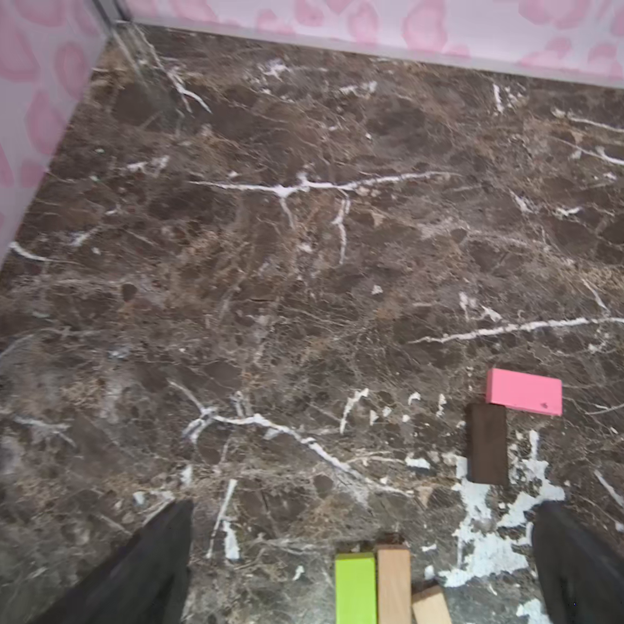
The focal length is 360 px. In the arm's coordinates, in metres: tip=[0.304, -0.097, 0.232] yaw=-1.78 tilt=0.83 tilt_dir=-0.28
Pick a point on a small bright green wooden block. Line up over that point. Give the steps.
Small bright green wooden block: pixel (353, 565)
Where the gripper would land: (341, 482)
Gap right in the picture ≈ 0.010 m
Gap up in the picture ≈ -0.053 m
Picture right, in the arm's axes = (cos(yaw), sin(yaw)) = (cos(-1.78), sin(-1.78)) = (-0.208, -0.978)
Picture up, in the arm's axes = (-sin(yaw), cos(yaw)) = (0.978, -0.208)
Move = gap right × picture right + gap up × picture up = 0.010 × (-0.208, -0.978) + (-0.053) × (0.978, -0.208) = (-0.054, 0.001) m
Target = tip + move = (0.304, -0.097) + (-0.054, 0.001) = (0.250, -0.096) m
Distance to move = √((-0.054)² + 0.001²) = 0.054 m
Already lined up (within 0.02 m)? 0.054 ≥ 0.02, so no
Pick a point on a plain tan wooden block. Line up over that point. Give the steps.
Plain tan wooden block: pixel (432, 614)
Where the gripper would land: (341, 482)
Gap right in the picture ≈ 0.068 m
Gap up in the picture ≈ -0.083 m
Picture right, in the arm's axes = (cos(yaw), sin(yaw)) = (cos(-1.78), sin(-1.78)) = (-0.208, -0.978)
Picture up, in the arm's axes = (-sin(yaw), cos(yaw)) = (0.978, -0.208)
Move = gap right × picture right + gap up × picture up = 0.068 × (-0.208, -0.978) + (-0.083) × (0.978, -0.208) = (-0.095, -0.049) m
Target = tip + move = (0.304, -0.097) + (-0.095, -0.049) = (0.209, -0.146) m
Distance to move = √((-0.095)² + (-0.049)²) = 0.107 m
Already lined up (within 0.02 m)? 0.107 ≥ 0.02, so no
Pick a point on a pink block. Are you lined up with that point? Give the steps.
Pink block: pixel (524, 392)
Where the gripper would land: (341, 482)
Gap right in the picture ≈ 0.156 m
Gap up in the picture ≈ 0.067 m
Picture right, in the arm's axes = (cos(yaw), sin(yaw)) = (cos(-1.78), sin(-1.78)) = (-0.208, -0.978)
Picture up, in the arm's axes = (-sin(yaw), cos(yaw)) = (0.978, -0.208)
Move = gap right × picture right + gap up × picture up = 0.156 × (-0.208, -0.978) + 0.067 × (0.978, -0.208) = (0.033, -0.167) m
Target = tip + move = (0.304, -0.097) + (0.033, -0.167) = (0.337, -0.264) m
Distance to move = √(0.033² + (-0.167)²) = 0.170 m
Lined up (within 0.02 m)? 0.170 ≥ 0.02, so no
